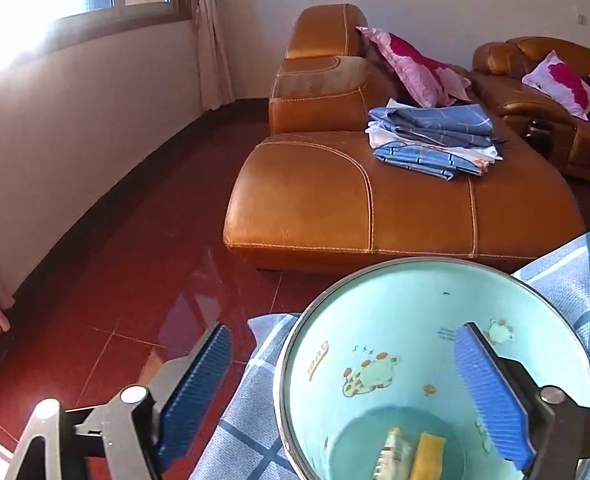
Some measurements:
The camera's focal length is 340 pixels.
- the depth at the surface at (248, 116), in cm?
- 252.2 cm
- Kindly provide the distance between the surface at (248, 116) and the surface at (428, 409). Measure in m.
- 2.525 m
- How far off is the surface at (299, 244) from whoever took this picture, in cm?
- 78.9 cm
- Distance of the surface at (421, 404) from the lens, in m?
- 0.357 m
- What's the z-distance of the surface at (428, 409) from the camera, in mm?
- 353 mm
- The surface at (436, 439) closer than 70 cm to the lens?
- yes
